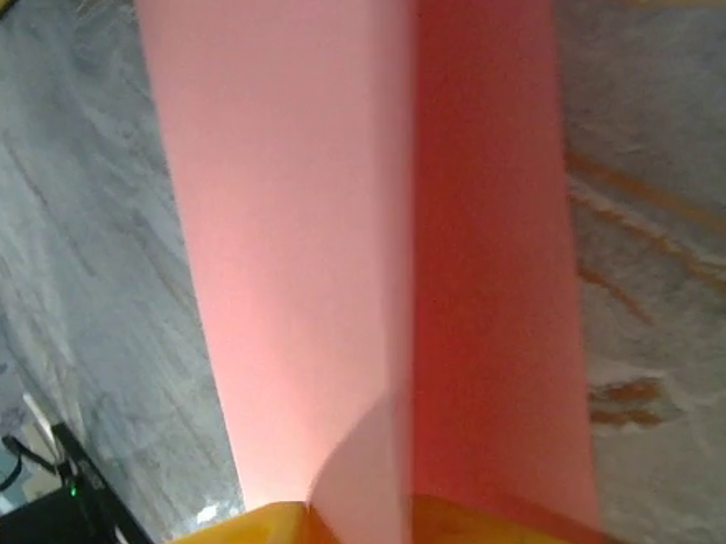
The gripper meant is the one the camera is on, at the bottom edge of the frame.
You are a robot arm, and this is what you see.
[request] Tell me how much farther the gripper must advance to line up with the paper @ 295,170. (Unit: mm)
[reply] 37 mm
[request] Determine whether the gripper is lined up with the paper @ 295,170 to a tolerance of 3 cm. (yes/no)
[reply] No
